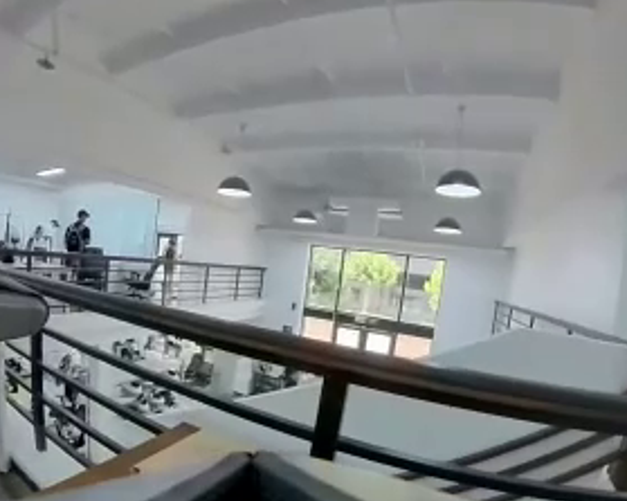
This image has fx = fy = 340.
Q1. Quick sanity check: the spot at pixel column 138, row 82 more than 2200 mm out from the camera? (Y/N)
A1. Y

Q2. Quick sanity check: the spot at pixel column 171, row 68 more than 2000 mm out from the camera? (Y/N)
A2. Y

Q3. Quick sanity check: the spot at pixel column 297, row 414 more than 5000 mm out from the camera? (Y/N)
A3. N

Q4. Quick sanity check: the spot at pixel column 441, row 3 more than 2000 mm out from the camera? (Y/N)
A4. Y

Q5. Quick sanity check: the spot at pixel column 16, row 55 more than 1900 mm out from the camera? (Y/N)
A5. Y

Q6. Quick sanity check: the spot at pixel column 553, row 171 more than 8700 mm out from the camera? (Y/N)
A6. N

